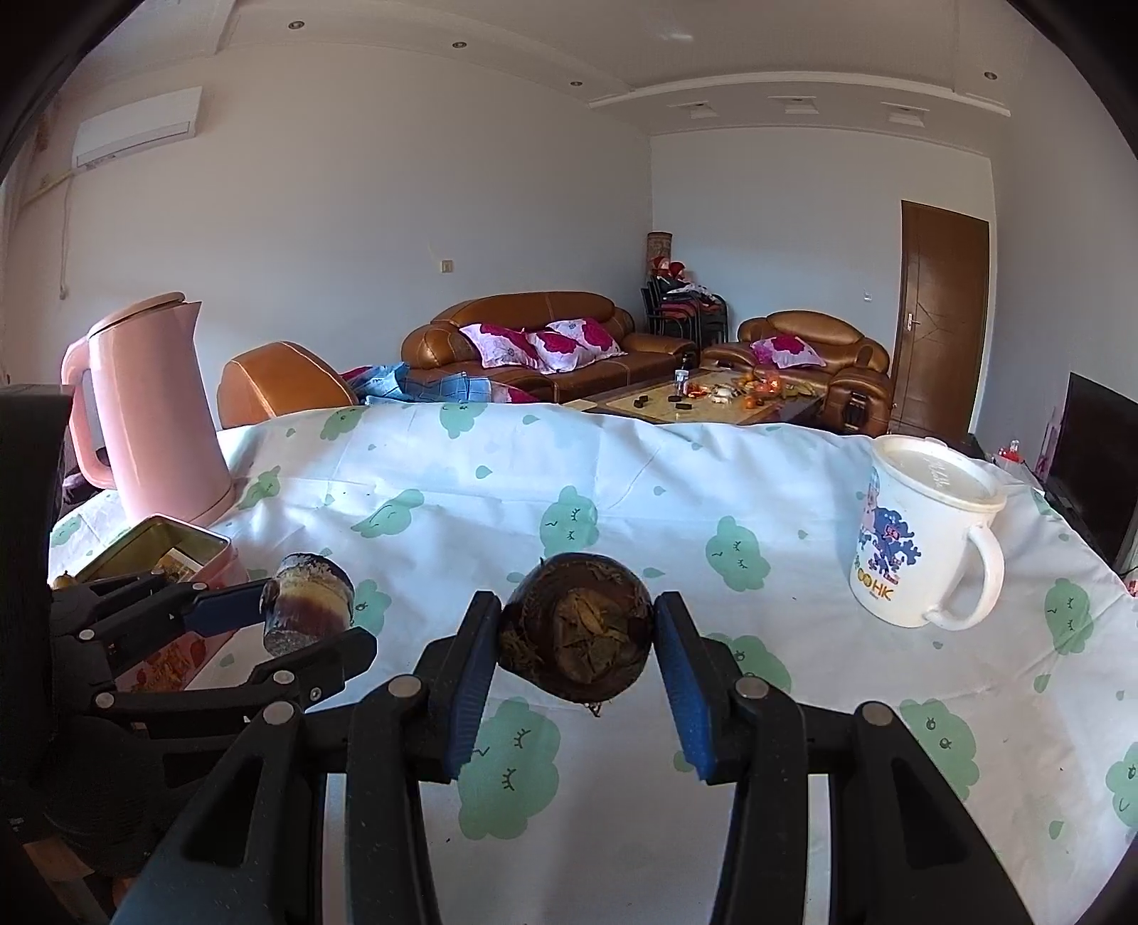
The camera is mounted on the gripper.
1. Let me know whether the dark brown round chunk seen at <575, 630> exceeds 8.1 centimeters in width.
No
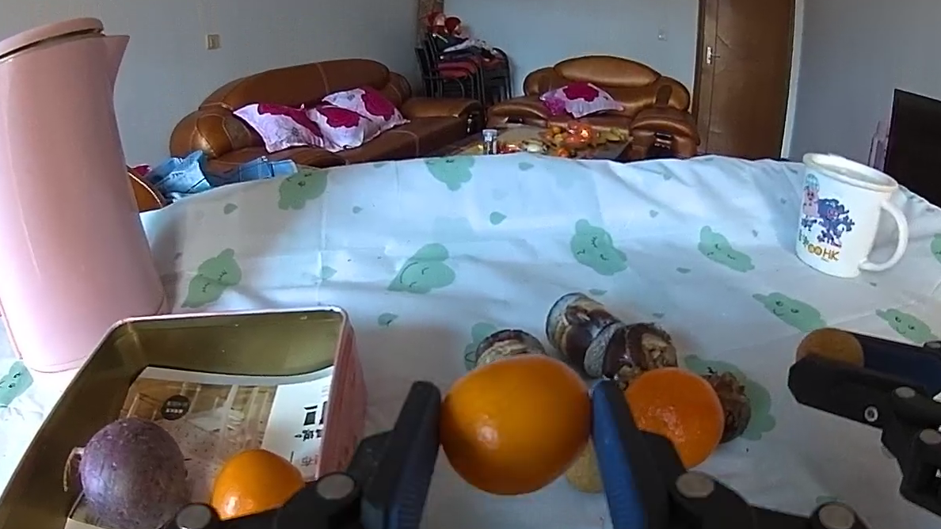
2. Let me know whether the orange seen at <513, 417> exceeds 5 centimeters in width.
No
